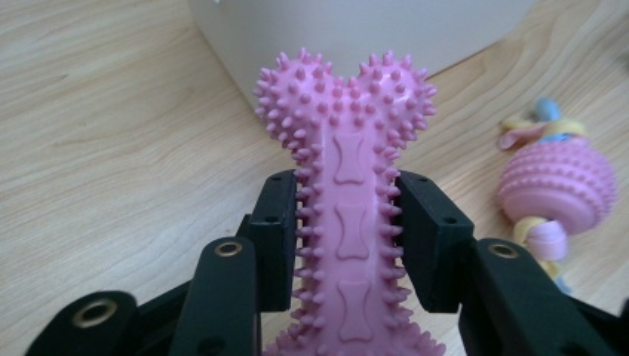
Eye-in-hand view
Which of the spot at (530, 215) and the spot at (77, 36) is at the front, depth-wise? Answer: the spot at (530, 215)
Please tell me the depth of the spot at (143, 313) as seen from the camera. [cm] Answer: 6.1 cm
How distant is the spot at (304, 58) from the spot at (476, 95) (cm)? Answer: 22.1 cm
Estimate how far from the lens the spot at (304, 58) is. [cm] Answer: 9.0 cm
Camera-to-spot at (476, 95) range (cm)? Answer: 26.1 cm
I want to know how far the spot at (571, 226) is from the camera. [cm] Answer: 17.5 cm
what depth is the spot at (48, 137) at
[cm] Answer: 21.7 cm
